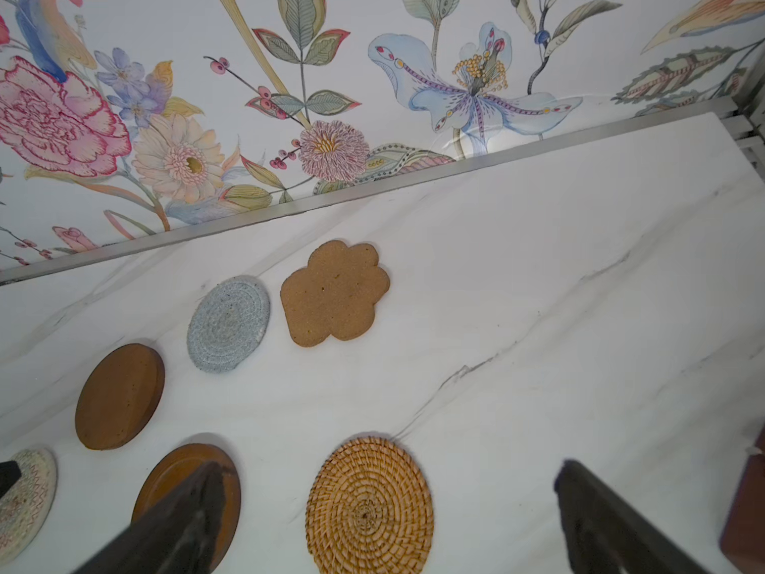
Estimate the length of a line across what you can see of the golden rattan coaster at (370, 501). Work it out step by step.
Actual size ≈ 10.6 cm
Opposite edges: (306, 520), (432, 520)
Apparent size = 432 - 306 = 126 px
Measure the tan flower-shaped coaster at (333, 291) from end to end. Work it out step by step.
Actual size ≈ 12.1 cm
Opposite edges: (283, 305), (388, 277)
Apparent size = sqrt((388 - 283)^2 + (305 - 277)^2) = 109 px
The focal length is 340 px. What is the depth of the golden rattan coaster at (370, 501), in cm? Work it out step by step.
Depth = focal length * actual size / apparent size = 340 * 10.6 / 126 = 28.6 cm
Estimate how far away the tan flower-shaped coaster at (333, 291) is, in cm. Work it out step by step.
Depth = focal length * actual size / apparent size = 340 * 12.1 / 109 = 37.7 cm
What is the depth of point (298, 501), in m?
0.295
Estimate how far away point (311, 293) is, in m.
0.374
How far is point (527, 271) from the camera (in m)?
0.330
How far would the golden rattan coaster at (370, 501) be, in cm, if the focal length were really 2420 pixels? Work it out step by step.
Depth = focal length * actual size / apparent size = 2420 * 10.6 / 126 = 203.6 cm
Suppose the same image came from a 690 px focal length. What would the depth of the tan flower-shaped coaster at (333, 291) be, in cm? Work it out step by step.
Depth = focal length * actual size / apparent size = 690 * 12.1 / 109 = 76.6 cm
